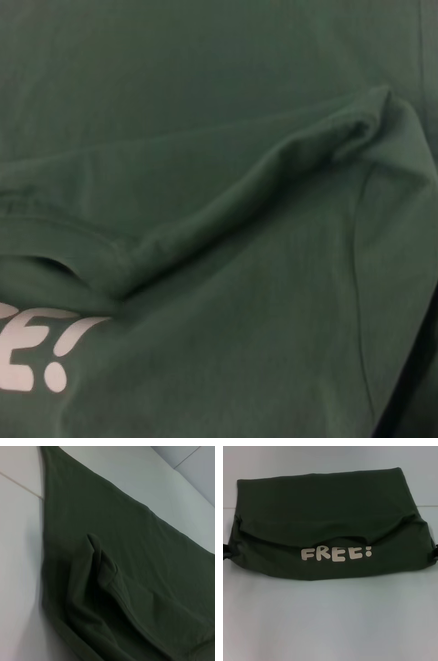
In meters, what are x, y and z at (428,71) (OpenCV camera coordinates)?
(0.105, -0.074, 0.281)

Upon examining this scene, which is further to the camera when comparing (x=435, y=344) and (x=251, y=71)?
(x=251, y=71)

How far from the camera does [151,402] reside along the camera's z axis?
0.251 m

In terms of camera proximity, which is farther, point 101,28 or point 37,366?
point 101,28

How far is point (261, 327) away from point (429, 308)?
7.1 centimetres

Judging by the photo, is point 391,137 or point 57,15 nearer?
point 391,137

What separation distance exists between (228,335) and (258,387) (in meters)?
0.028

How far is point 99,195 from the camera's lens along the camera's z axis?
0.329 meters

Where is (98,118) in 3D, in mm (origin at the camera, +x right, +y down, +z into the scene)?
(-79, -66, 362)

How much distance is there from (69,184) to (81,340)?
10.8 centimetres

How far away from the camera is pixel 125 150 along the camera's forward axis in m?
0.338

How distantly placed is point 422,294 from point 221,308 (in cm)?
9.0

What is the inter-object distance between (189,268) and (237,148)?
0.074 metres

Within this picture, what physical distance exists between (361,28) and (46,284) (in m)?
0.227

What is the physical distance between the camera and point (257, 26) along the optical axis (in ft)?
1.136

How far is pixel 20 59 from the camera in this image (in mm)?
429

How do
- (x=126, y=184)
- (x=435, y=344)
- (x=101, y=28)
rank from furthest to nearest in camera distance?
(x=101, y=28) → (x=126, y=184) → (x=435, y=344)

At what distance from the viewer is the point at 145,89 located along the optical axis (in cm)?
35.8

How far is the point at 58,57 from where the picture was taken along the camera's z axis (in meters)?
0.411

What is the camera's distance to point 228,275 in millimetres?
269

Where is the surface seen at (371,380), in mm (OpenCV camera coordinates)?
(61, 64, 223)

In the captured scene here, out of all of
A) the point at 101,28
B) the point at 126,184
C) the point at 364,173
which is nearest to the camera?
the point at 364,173

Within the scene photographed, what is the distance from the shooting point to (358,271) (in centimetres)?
24.4
